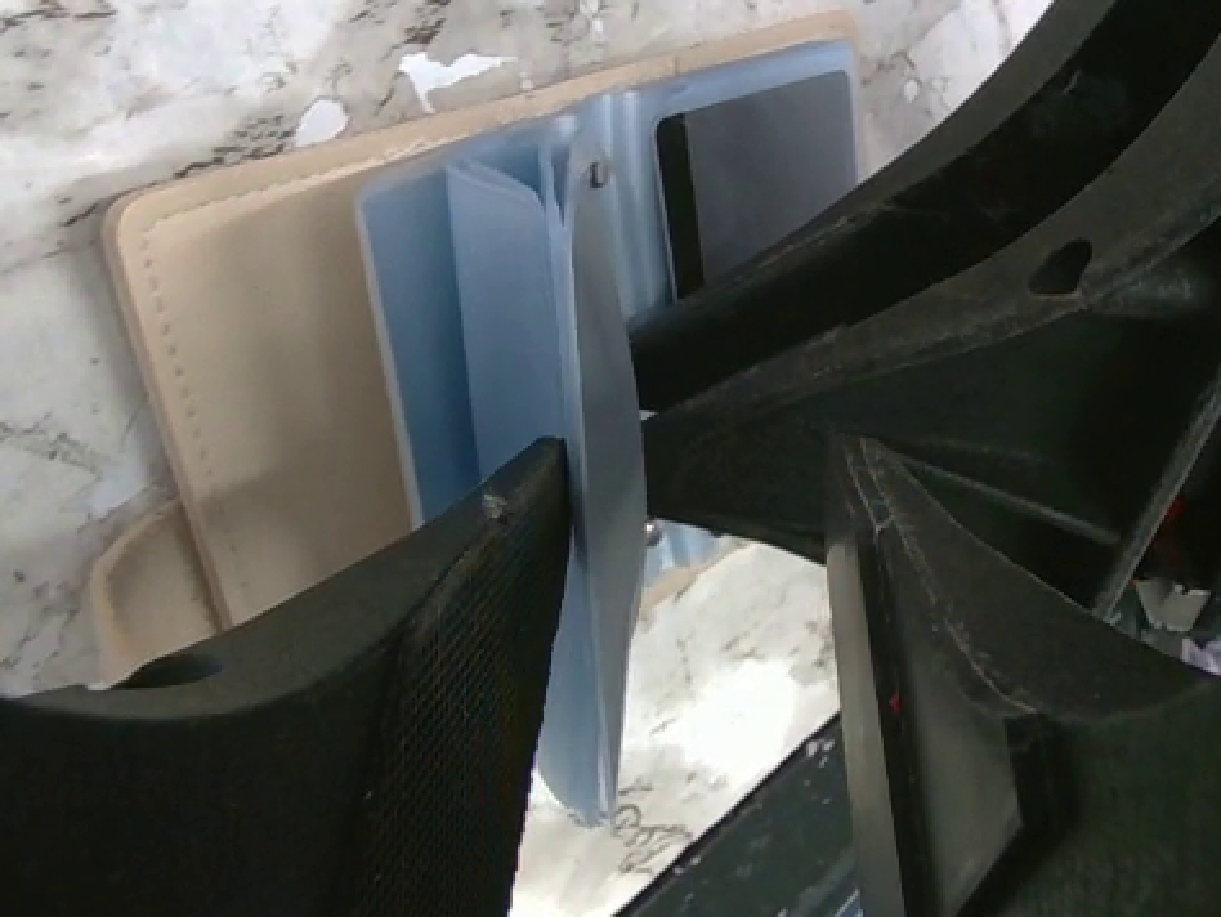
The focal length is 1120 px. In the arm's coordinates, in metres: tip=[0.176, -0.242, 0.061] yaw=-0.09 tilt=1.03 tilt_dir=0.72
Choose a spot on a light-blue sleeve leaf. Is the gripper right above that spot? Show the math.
Light-blue sleeve leaf: at (598, 436)
Spot straight below the gripper: (607, 435)
Gap right in the image: about -0.002 m
Gap up in the image: about 0.001 m
Image right, in the arm's axes = (cos(yaw), sin(yaw)) = (cos(-0.09), sin(-0.09)) = (0.996, -0.090)
Image up, in the arm's axes = (-sin(yaw), cos(yaw)) = (0.090, 0.996)
Move = gap right * image right + gap up * image up = -0.002 * (0.996, -0.090) + 0.001 * (0.090, 0.996) = (-0.002, 0.001) m
Goal = tip + move = (0.176, -0.242) + (-0.002, 0.001) = (0.174, -0.241) m
Length of the move = sqrt((-0.002)^2 + 0.001^2) = 0.002 m
Lined up (within 0.02 m)? 0.002 < 0.02, so yes
